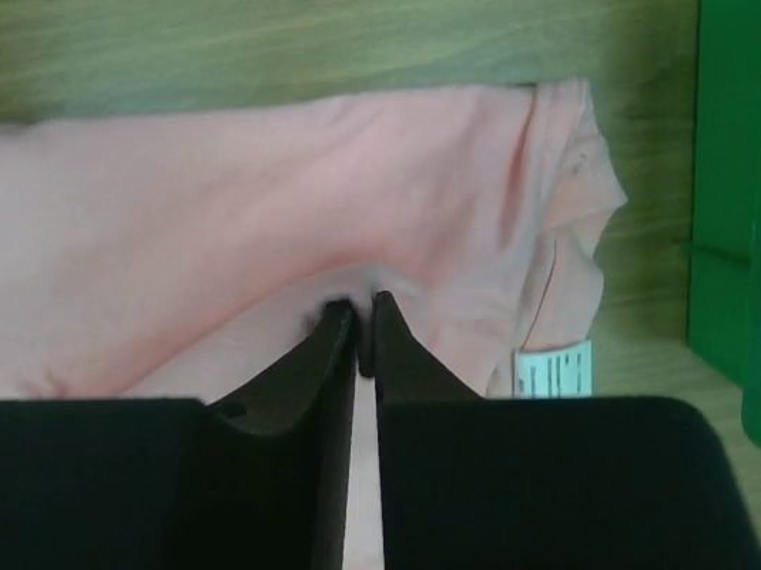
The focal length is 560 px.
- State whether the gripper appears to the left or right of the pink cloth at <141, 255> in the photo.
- right
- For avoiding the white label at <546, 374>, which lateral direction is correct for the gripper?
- left
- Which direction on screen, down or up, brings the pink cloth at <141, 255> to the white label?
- down
